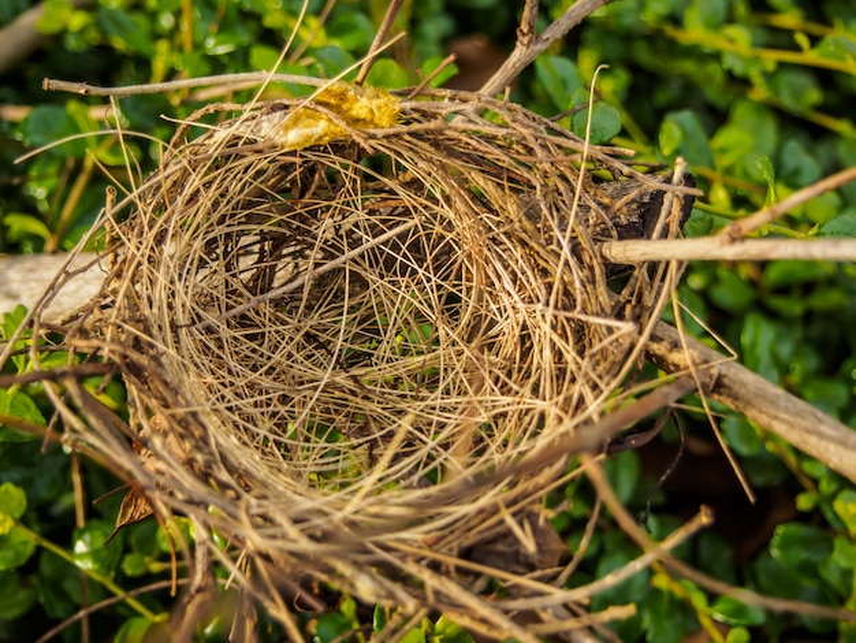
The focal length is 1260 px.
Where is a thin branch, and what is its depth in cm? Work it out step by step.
Position in the image: (178, 85)
Edges: (44, 88), (328, 82)
Apparent size = √((328 - 44)² + (88 - 82)²) = 284 px
Actual size ≈ 5.1 cm
Depth = focal length × actual size / apparent size = 1260 × 5.1 / 284 = 22.6 cm
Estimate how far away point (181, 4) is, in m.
0.29
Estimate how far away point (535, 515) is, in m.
0.20
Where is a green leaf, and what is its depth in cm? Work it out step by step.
Position in the image: (760, 345)
Edges: (752, 311), (770, 381)
Apparent size = √((770 - 752)² + (381 - 311)²) = 72 px
Actual size ≈ 1.6 cm
Depth = focal length × actual size / apparent size = 1260 × 1.6 / 72 = 28.0 cm
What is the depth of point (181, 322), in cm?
23.0
